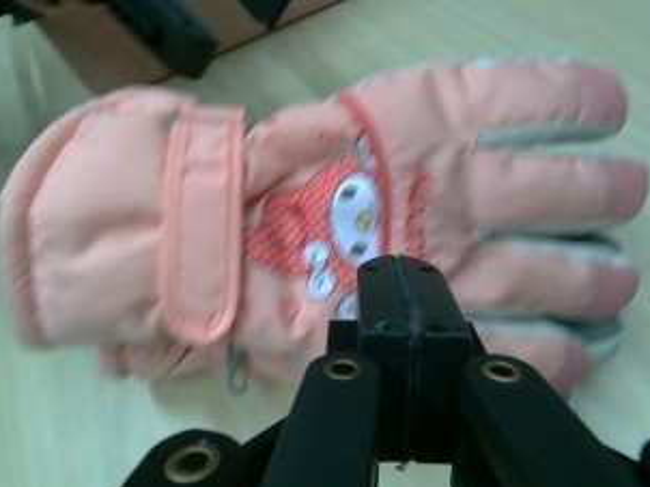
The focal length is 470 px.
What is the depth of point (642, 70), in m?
0.284
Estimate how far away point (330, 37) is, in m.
0.351
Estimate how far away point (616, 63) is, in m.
0.290
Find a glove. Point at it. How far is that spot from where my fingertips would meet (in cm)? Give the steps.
Where the fingertips would meet: at (384, 285), depth ≈ 11.2 cm
Glove: at (188, 231), depth ≈ 15.0 cm
Ahead = object depth - fingertip depth = 15.0 - 11.2 = 3.8 cm
Right of the fingertips ≈ -6.0 cm
Down from the fingertips ≈ -1.5 cm
Straight-line distance = √(ahead² + right² + down²) = √(3.8² + (-6.0)² + (-1.5)²) = 7.3 cm
